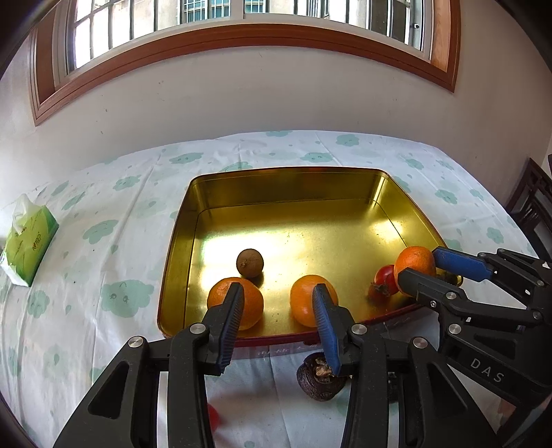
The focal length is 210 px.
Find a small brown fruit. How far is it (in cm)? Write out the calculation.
Location: (250, 263)
Edges: (236, 263), (263, 263)
Size in the image = 263 − 236 = 27 px
True size ≈ 2.3 cm
Distance from the camera = focal length × true size / size in the image = 210 × 2.3 / 27 = 17.9 cm
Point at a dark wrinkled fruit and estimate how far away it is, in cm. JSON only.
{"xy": [317, 380], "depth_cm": 11.0}
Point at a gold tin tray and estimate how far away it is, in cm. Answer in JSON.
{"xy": [338, 223], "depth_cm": 24.0}
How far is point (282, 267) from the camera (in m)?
0.196
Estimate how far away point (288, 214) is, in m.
0.247
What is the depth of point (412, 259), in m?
0.136
